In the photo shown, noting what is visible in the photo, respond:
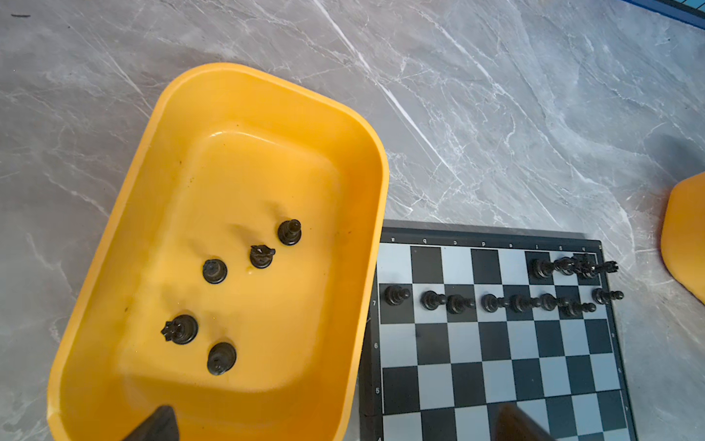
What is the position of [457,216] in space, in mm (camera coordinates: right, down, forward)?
(106, -3, 342)

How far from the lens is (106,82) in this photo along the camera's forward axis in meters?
0.27

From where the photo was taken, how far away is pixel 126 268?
207 mm

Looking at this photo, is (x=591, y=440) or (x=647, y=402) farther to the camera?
(x=647, y=402)

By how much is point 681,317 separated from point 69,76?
675 mm

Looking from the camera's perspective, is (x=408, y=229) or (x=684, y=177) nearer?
(x=408, y=229)

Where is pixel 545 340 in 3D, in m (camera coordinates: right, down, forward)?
(0.183, 0.108, 0.317)

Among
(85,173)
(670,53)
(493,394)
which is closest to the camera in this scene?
(85,173)

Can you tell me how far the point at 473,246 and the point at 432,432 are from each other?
0.515 ft

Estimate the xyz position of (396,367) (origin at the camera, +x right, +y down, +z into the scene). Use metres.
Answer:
(0.035, 0.112, 0.265)

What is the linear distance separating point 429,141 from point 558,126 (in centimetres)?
18.9

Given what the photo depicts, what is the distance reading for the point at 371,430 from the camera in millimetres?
248

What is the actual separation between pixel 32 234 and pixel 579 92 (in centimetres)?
59.6

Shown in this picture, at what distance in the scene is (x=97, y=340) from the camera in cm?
18.6

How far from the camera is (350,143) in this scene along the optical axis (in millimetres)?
272

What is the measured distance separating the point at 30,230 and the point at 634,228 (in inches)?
24.03

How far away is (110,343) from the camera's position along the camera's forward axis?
0.667ft

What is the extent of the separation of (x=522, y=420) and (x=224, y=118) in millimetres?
271

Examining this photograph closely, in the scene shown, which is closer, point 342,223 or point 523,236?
point 342,223

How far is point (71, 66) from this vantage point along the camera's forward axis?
0.854ft

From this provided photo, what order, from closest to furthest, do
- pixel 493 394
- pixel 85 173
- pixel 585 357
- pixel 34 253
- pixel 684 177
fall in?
pixel 34 253 < pixel 85 173 < pixel 493 394 < pixel 585 357 < pixel 684 177

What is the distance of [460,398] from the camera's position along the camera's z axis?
275 mm

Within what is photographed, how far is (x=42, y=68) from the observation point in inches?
9.96
